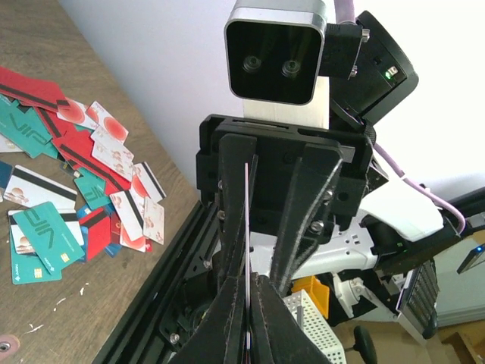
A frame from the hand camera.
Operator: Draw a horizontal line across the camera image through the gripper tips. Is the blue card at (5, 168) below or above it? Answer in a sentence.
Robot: The blue card at (5, 168) appears above the gripper tips in the camera image.
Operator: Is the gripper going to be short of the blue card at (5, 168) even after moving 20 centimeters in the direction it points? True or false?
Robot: True.
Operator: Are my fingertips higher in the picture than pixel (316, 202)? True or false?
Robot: False.
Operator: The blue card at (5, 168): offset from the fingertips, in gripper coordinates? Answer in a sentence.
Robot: In the gripper's frame, the offset from the fingertips to the blue card at (5, 168) is 30.2 centimeters left, 6.5 centimeters down and 27.1 centimeters forward.
